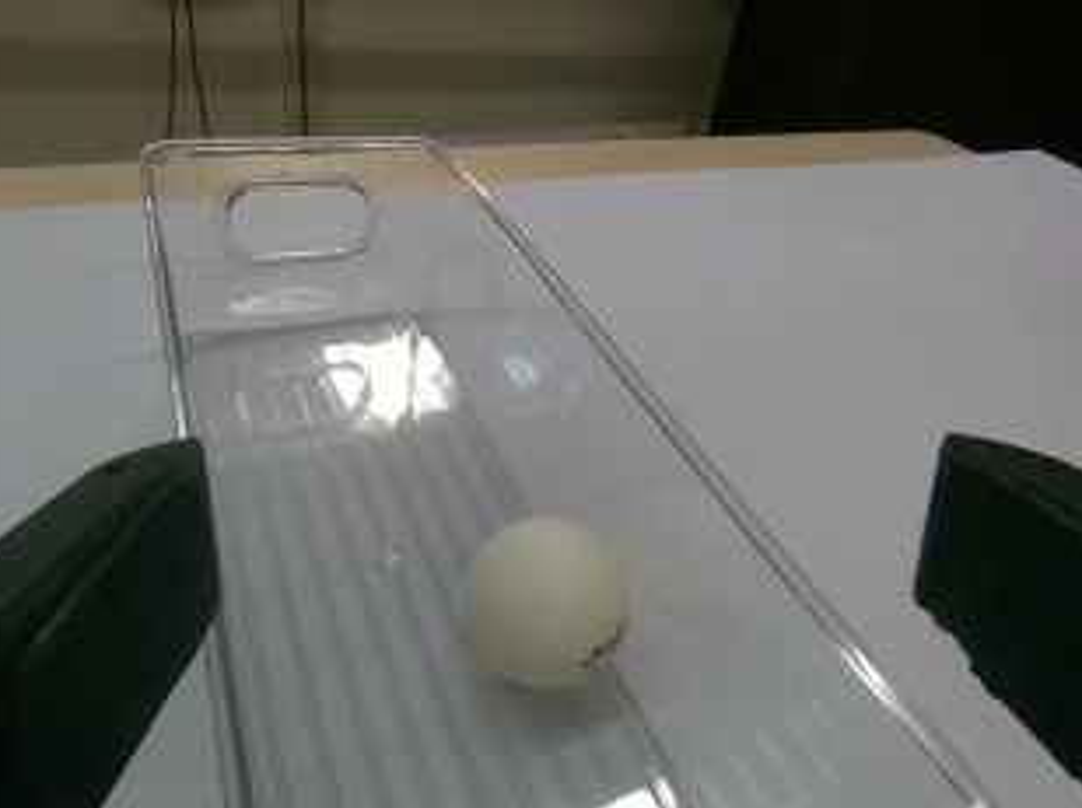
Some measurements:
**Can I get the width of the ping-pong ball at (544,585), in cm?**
Somewhere near 3.8 cm.

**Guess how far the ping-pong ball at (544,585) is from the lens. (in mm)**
Its depth is about 171 mm.

